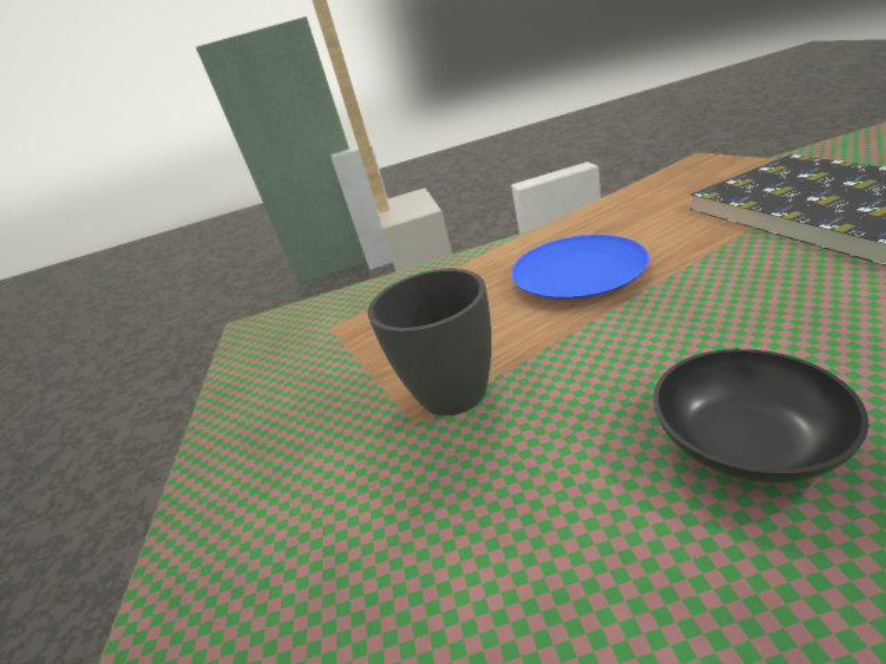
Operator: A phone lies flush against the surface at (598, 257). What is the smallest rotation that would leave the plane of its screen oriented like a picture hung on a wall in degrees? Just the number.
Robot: 88
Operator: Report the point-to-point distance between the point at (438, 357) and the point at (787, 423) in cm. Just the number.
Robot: 23.0
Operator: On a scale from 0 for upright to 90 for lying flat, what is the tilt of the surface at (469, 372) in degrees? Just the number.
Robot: 11
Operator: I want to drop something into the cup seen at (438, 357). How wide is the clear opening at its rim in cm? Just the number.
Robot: 8.4
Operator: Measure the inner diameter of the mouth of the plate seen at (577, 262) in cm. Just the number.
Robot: 14.1
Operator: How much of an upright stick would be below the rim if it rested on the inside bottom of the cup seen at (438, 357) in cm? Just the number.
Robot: 9.1
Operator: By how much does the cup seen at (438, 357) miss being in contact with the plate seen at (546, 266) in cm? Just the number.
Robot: 10.9
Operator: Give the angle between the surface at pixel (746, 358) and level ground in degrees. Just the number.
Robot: 70
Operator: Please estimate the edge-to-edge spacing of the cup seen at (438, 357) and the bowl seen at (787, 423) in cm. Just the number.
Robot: 12.1
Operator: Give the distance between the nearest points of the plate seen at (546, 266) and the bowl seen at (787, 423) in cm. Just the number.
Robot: 14.3
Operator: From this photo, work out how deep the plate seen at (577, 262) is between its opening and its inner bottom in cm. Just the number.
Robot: 1.3
